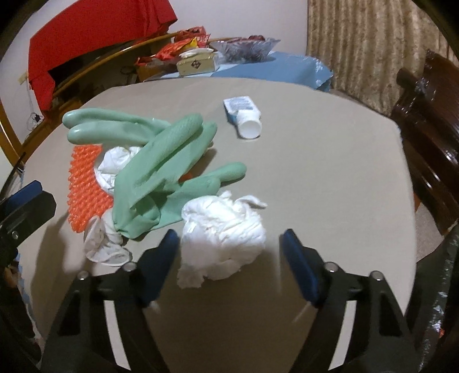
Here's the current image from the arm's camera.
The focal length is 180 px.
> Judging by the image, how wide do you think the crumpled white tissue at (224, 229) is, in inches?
I'd estimate 2.1 inches.
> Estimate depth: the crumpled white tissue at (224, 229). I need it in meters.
I'd estimate 0.100 meters.
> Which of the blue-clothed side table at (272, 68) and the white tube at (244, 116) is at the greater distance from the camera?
the blue-clothed side table
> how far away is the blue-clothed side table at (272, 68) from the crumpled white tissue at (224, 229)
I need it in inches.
roughly 20.9 inches
